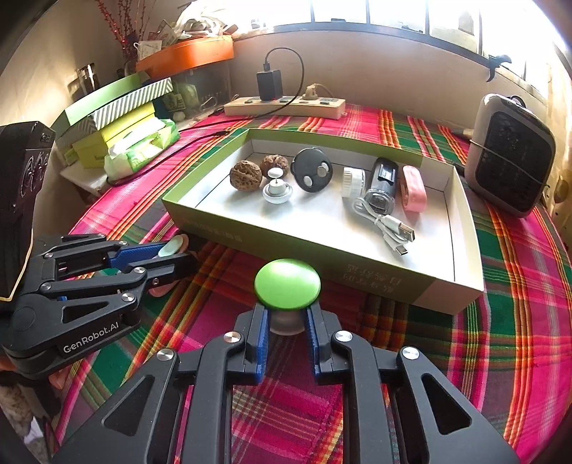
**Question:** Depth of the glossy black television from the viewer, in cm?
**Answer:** No glossy black television visible

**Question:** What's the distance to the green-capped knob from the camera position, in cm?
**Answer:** 10.6

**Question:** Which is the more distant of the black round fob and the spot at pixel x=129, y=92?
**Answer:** spot at pixel x=129, y=92

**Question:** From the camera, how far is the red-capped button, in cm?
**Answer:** Not in frame

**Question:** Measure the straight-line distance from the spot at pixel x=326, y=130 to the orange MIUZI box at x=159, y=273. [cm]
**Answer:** No orange MIUZI box in view

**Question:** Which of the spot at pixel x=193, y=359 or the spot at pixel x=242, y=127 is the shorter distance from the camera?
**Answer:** spot at pixel x=193, y=359

